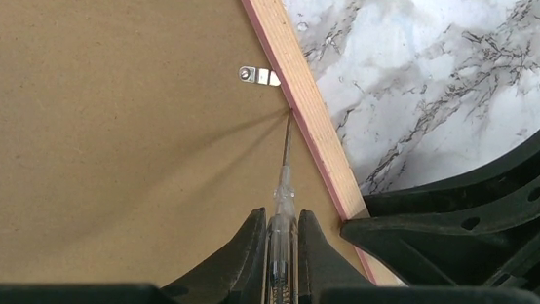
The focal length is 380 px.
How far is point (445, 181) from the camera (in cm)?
22.5
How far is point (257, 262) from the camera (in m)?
0.10
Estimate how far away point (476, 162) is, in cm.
31.1
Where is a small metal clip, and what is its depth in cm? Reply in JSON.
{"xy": [250, 73], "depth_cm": 19.6}
